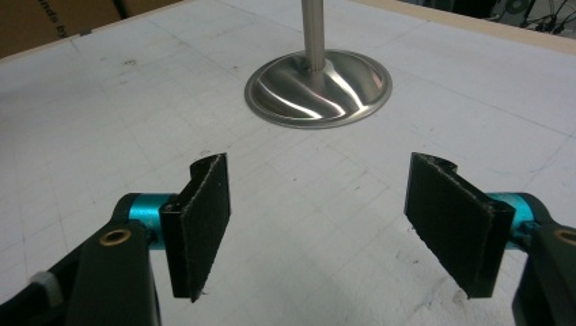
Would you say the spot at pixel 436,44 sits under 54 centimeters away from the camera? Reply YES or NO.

YES

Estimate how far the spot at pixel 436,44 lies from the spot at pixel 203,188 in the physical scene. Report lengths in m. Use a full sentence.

The segment joining the spot at pixel 203,188 and the spot at pixel 436,44 has a length of 0.355 meters.

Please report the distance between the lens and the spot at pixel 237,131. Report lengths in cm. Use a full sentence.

From where the picture was taken, the spot at pixel 237,131 is about 26.5 centimeters away.

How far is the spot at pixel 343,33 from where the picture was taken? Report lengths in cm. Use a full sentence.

The z-distance from the camera to the spot at pixel 343,33 is 38.7 centimeters.

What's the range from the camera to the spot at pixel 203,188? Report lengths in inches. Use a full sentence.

The depth of the spot at pixel 203,188 is 3.1 inches.

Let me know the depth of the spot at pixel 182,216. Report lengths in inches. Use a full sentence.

From the viewpoint of this photo, the spot at pixel 182,216 is 2.7 inches away.

